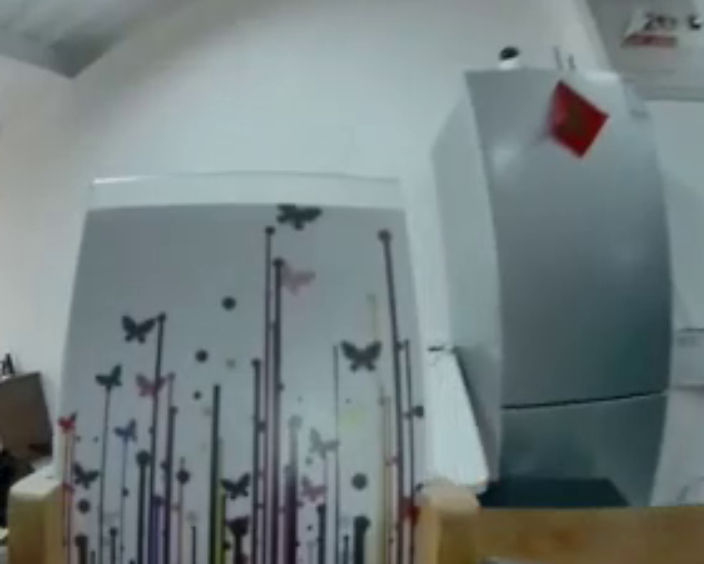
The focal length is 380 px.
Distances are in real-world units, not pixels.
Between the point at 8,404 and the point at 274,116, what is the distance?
2735 mm

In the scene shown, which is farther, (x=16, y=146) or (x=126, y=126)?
(x=16, y=146)

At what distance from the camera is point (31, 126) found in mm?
2175

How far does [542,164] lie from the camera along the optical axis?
967mm

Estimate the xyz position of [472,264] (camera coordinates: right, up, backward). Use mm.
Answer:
(358, 57, -1180)

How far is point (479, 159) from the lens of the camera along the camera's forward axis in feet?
3.226

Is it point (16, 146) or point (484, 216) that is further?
point (16, 146)

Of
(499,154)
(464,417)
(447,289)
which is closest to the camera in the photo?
(464,417)

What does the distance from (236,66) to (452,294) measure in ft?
4.824

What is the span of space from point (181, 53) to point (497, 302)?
2.001 metres

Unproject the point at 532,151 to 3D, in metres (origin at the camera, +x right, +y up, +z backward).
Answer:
(0.452, 0.330, -0.968)

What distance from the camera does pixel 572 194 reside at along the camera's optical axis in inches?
37.93

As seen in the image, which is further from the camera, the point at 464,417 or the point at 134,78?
the point at 134,78

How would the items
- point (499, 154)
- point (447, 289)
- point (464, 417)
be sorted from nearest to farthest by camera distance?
1. point (464, 417)
2. point (499, 154)
3. point (447, 289)

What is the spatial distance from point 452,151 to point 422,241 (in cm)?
43.7

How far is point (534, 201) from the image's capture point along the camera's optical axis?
96.5 cm

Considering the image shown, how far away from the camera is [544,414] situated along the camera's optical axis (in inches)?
37.61

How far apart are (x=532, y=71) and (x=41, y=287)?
2972 mm

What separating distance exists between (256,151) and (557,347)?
1.458 metres

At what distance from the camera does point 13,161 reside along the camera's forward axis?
2227 mm

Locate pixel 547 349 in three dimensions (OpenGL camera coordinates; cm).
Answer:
(50.1, -15.1, -95.9)

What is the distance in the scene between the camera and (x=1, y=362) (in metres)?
2.290

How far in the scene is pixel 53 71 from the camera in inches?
76.07
